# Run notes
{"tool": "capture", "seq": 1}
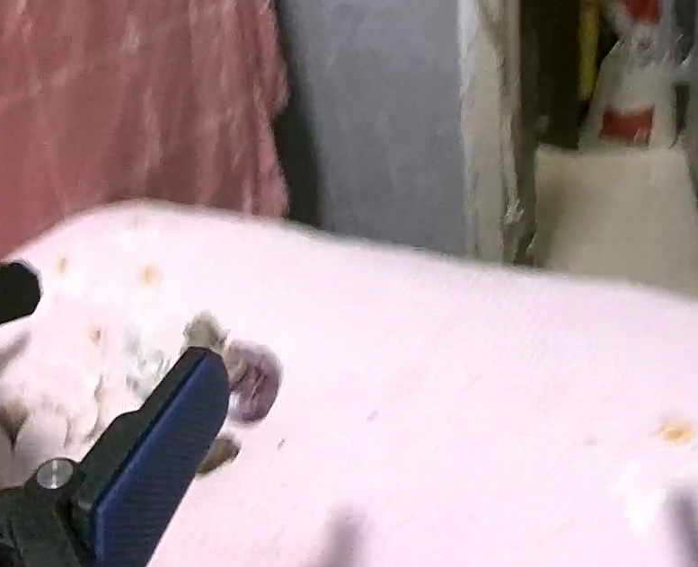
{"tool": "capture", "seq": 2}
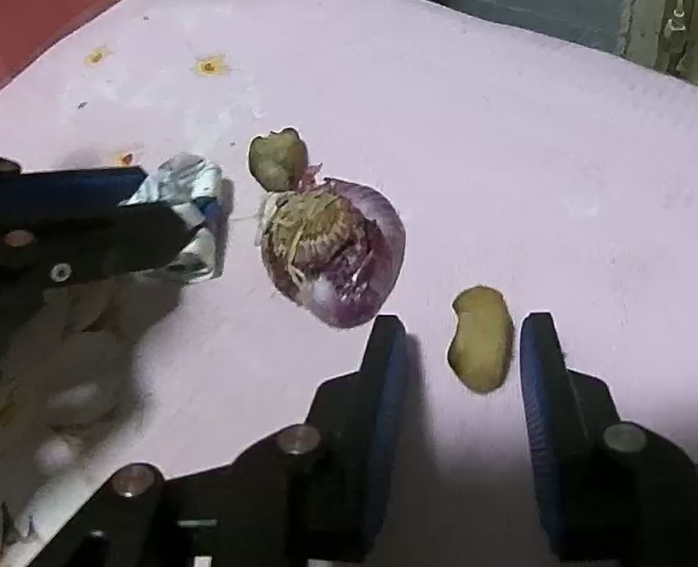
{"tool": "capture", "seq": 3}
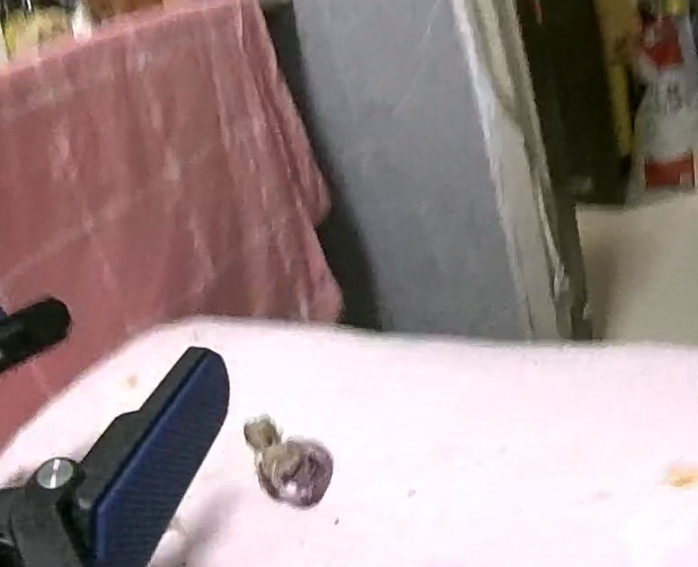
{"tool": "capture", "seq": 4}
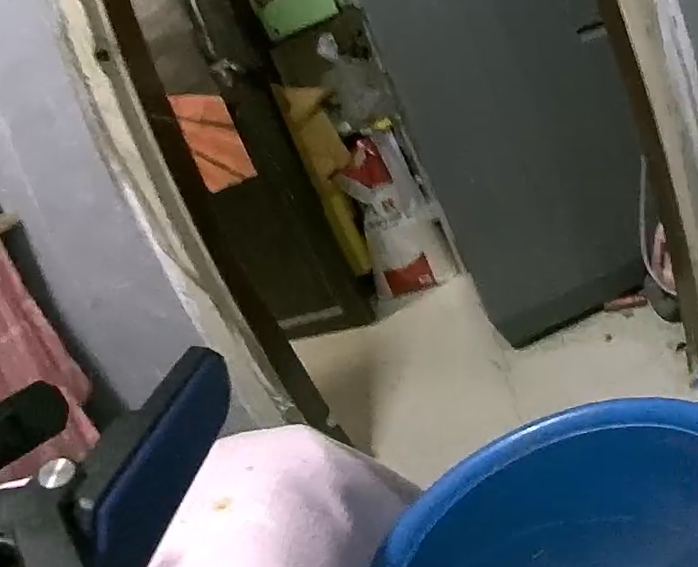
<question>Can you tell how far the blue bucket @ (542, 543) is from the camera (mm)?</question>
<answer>About 413 millimeters.</answer>
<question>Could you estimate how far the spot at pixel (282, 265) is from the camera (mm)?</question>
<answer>About 1636 millimeters.</answer>
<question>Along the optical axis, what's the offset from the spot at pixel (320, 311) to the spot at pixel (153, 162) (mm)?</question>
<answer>About -947 millimeters.</answer>
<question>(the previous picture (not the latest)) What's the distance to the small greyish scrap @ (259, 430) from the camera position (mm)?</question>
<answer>About 295 millimeters.</answer>
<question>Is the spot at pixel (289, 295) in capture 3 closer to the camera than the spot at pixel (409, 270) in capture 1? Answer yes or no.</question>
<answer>No.</answer>
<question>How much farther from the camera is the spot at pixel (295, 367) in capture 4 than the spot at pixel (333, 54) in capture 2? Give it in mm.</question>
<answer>757 millimeters.</answer>
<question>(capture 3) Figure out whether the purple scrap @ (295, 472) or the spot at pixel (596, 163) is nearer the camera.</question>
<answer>The purple scrap @ (295, 472).</answer>
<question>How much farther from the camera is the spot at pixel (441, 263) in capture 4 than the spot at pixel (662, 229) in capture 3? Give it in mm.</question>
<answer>473 millimeters.</answer>
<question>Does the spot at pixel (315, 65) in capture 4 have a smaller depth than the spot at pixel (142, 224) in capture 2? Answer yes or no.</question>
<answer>No.</answer>
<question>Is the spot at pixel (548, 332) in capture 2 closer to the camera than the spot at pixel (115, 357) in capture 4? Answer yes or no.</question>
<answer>Yes.</answer>
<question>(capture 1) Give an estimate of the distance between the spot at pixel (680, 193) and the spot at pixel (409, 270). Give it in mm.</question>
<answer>About 1138 millimeters.</answer>
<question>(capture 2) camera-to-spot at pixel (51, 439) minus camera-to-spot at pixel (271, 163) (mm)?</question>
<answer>About -31 millimeters.</answer>
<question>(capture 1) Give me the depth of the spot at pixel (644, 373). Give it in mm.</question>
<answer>About 194 millimeters.</answer>
